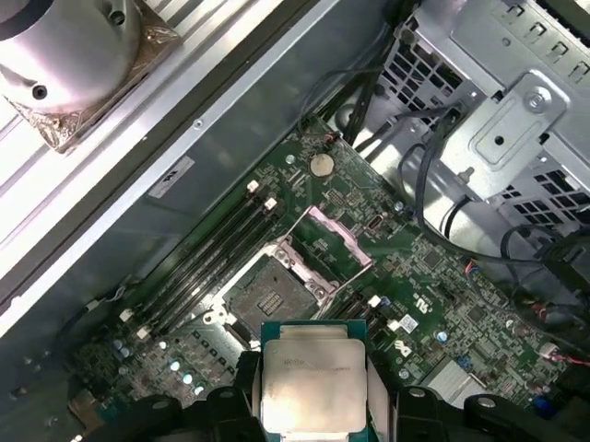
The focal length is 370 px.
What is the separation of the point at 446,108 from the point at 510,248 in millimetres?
140

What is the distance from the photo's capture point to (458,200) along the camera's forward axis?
1.064 feet

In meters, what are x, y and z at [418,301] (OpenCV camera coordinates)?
(0.106, 0.064, 0.307)

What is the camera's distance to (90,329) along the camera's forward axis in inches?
11.84

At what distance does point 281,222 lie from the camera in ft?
1.027

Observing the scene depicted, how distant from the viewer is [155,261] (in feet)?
1.017

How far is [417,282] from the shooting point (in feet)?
1.011

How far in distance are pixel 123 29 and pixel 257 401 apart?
325 millimetres

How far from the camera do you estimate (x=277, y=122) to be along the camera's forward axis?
0.908 ft

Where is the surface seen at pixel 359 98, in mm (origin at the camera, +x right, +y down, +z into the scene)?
(60, -114, 328)

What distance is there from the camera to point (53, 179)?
1.117 feet

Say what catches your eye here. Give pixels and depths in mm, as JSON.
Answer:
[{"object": "green motherboard", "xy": [433, 277], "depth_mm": 308}]

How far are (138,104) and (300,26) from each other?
23.0cm

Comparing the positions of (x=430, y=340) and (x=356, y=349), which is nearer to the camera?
(x=356, y=349)

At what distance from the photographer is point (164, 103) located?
34.3 centimetres

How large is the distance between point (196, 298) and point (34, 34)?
0.756ft

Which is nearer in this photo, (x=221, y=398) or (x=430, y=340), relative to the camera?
(x=221, y=398)

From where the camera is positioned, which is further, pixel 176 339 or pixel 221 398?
pixel 176 339
